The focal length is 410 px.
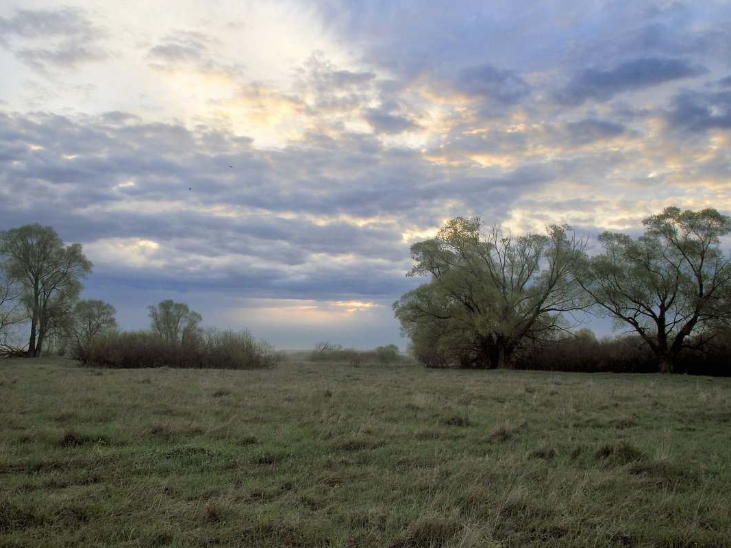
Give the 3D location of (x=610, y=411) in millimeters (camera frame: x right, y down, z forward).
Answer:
(6712, 3768, 11465)

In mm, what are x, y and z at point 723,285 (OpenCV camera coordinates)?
(23043, 745, 27136)

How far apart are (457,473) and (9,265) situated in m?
43.9

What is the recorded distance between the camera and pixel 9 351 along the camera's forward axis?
35.8 meters

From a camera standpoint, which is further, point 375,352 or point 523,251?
point 375,352

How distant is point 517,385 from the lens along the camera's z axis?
17.6 m

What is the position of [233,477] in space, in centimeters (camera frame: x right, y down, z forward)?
(-178, 275, 557)

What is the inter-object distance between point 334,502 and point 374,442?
2.78 metres

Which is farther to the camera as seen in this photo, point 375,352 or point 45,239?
point 375,352

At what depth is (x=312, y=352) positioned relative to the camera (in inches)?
1990

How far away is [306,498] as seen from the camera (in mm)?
4912

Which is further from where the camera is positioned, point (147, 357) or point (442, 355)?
point (442, 355)

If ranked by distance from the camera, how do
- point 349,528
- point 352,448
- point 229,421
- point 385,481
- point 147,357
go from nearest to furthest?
point 349,528 < point 385,481 < point 352,448 < point 229,421 < point 147,357

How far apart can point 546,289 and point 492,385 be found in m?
19.2

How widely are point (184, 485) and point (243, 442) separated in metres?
2.12

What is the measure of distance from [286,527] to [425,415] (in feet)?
21.3

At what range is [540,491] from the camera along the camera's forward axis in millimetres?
5166

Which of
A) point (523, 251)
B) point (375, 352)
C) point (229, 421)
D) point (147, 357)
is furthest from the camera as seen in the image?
point (375, 352)

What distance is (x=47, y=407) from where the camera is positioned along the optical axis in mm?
9544

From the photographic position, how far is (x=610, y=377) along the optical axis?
81.0 feet

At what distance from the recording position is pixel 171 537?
385cm

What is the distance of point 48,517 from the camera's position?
4048mm

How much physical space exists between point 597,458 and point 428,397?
6.36 meters
